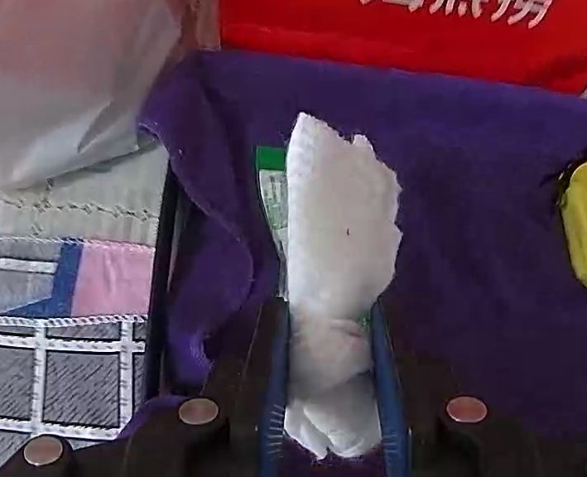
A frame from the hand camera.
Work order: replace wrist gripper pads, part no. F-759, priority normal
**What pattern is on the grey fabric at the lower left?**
It has a grid of white lines over the grey.

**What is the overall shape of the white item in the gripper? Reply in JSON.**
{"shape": "elongated strip"}

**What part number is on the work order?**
The part number on the work order is F-759.

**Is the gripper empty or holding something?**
The gripper is holding something between its fingers.

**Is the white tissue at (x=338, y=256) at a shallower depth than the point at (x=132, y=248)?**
yes

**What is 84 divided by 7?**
84 divided by 7 is 12.

